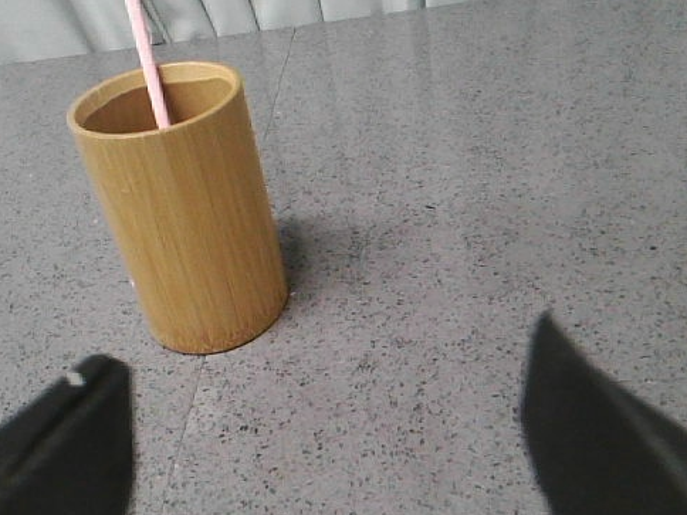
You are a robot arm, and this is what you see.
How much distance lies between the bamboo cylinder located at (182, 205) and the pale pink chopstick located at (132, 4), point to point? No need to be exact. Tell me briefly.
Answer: About 102 millimeters.
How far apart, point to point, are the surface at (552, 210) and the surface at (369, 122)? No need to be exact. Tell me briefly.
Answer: I'd say 177 millimeters.
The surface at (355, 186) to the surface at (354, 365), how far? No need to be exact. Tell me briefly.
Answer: Approximately 163 millimeters.
